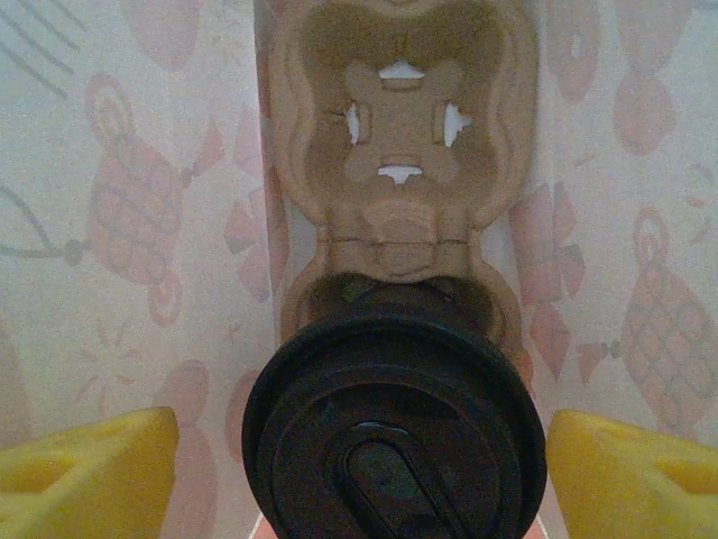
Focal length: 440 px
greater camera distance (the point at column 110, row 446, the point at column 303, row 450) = The point at column 303, row 450
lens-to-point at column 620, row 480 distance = 6.9 centimeters
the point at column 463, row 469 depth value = 10.4 centimeters
